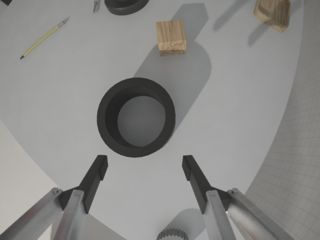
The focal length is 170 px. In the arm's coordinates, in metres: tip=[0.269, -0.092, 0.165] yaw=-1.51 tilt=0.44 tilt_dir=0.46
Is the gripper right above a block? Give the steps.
Block: at (171, 37)
Where the gripper would land: (158, 152)
Offset right in the image ≈ 0.025 m
Offset up in the image ≈ 0.158 m
Image right, in the arm's axes = (cos(yaw), sin(yaw)) = (cos(-1.51), sin(-1.51)) = (0.061, -0.998)
Image up, in the arm's axes = (-sin(yaw), cos(yaw)) = (0.998, 0.061)
Move = offset right * image right + offset up * image up = 0.025 * (0.061, -0.998) + 0.158 * (0.998, 0.061) = (0.159, -0.015) m
Target = tip + move = (0.269, -0.092) + (0.159, -0.015) = (0.428, -0.107) m
Length of the move = sqrt(0.159^2 + (-0.015)^2) = 0.160 m
Lined up (within 0.02 m)? 0.160 >= 0.02, so no
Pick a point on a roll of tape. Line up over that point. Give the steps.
Roll of tape: at (114, 107)
Where the gripper would land: (158, 152)
Offset right in the image ≈ -0.058 m
Offset up in the image ≈ 0.064 m
Image right, in the arm's axes = (cos(yaw), sin(yaw)) = (cos(-1.51), sin(-1.51)) = (0.061, -0.998)
Image up, in the arm's axes = (-sin(yaw), cos(yaw)) = (0.998, 0.061)
Move = offset right * image right + offset up * image up = -0.058 * (0.061, -0.998) + 0.064 * (0.998, 0.061) = (0.060, 0.062) m
Target = tip + move = (0.269, -0.092) + (0.060, 0.062) = (0.329, -0.030) m
Length of the move = sqrt(0.060^2 + 0.062^2) = 0.086 m
Lined up before moving (within 0.02 m)? 0.086 >= 0.02, so no
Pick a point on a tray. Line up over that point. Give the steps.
Tray: at (274, 12)
Where the gripper would land: (158, 152)
Offset right in the image ≈ 0.249 m
Offset up in the image ≈ 0.266 m
Image right, in the arm's axes = (cos(yaw), sin(yaw)) = (cos(-1.51), sin(-1.51)) = (0.061, -0.998)
Image up, in the arm's axes = (-sin(yaw), cos(yaw)) = (0.998, 0.061)
Move = offset right * image right + offset up * image up = 0.249 * (0.061, -0.998) + 0.266 * (0.998, 0.061) = (0.281, -0.232) m
Target = tip + move = (0.269, -0.092) + (0.281, -0.232) = (0.550, -0.324) m
Length of the move = sqrt(0.281^2 + (-0.232)^2) = 0.364 m
Lined up before moving (within 0.02 m)? 0.364 >= 0.02, so no
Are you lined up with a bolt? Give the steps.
Bolt: at (95, 5)
Where the gripper would land: (158, 152)
Offset right in the image ≈ -0.128 m
Offset up in the image ≈ 0.291 m
Image right, in the arm's axes = (cos(yaw), sin(yaw)) = (cos(-1.51), sin(-1.51)) = (0.061, -0.998)
Image up, in the arm's axes = (-sin(yaw), cos(yaw)) = (0.998, 0.061)
Move = offset right * image right + offset up * image up = -0.128 * (0.061, -0.998) + 0.291 * (0.998, 0.061) = (0.283, 0.145) m
Target = tip + move = (0.269, -0.092) + (0.283, 0.145) = (0.552, 0.053) m
Length of the move = sqrt(0.283^2 + 0.145^2) = 0.318 m
Lined up (within 0.02 m)? 0.318 >= 0.02, so no
